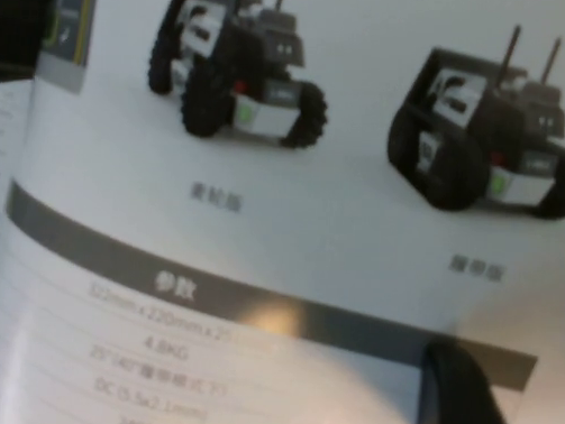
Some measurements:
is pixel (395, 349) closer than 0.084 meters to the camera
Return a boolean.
false
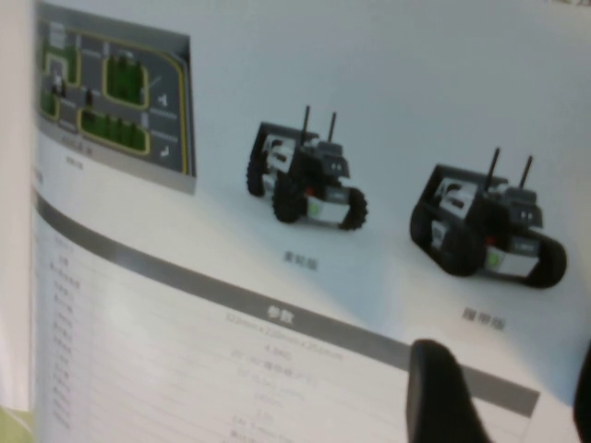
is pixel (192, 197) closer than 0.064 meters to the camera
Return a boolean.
false
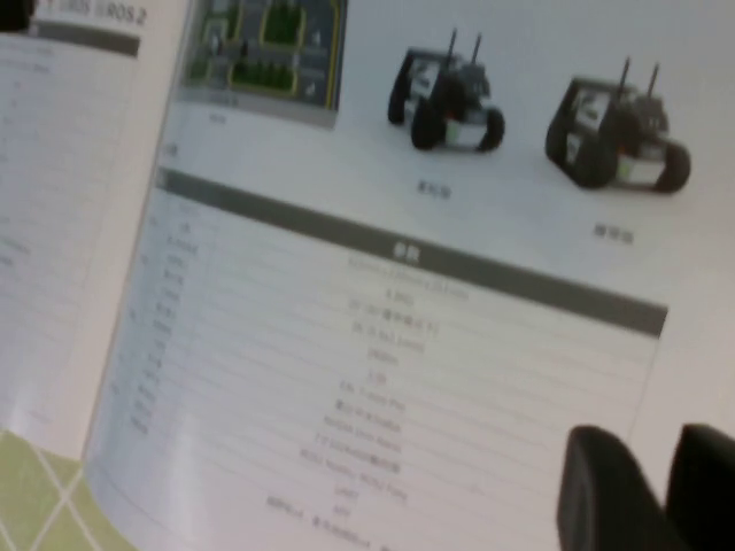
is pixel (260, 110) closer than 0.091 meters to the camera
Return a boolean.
false
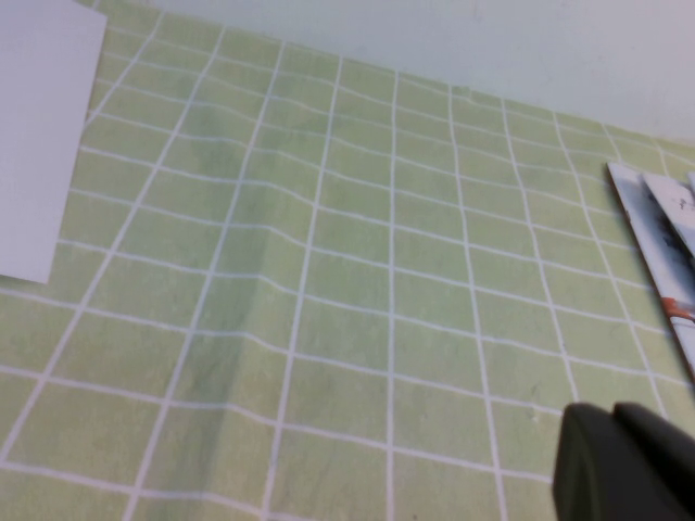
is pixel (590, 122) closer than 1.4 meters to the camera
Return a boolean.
true
